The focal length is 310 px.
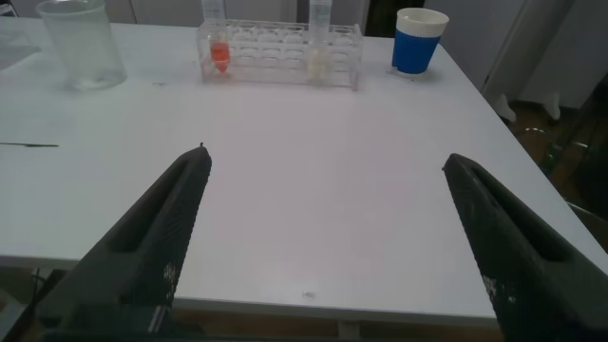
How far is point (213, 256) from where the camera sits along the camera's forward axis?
25.2 centimetres

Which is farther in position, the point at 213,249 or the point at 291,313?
the point at 213,249

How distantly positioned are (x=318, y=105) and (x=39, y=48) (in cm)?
51.9

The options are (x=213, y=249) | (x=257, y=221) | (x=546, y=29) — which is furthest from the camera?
(x=546, y=29)

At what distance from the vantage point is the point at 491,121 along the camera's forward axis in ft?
1.388

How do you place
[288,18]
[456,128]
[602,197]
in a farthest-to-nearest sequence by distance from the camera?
[602,197] → [288,18] → [456,128]

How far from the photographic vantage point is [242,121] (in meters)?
0.401

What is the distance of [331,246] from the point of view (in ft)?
0.864

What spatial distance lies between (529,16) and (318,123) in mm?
1505

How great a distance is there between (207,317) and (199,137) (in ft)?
0.698

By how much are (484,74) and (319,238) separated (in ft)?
5.334

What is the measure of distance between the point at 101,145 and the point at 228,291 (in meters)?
0.249

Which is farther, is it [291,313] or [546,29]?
[546,29]

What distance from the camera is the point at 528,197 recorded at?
12.41 inches

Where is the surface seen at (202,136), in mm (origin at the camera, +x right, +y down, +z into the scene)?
(-121, -46, 374)

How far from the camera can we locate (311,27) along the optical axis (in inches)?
17.31

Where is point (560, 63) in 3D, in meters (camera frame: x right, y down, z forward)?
(1.397, -0.600, 1.645)

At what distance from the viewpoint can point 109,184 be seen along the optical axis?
310mm

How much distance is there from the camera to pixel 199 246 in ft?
0.851

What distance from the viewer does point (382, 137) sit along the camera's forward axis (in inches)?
15.16

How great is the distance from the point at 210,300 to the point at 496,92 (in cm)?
186.1

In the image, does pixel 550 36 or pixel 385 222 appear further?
pixel 550 36

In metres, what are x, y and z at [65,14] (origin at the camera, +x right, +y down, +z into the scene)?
(-0.296, -0.199, 0.380)
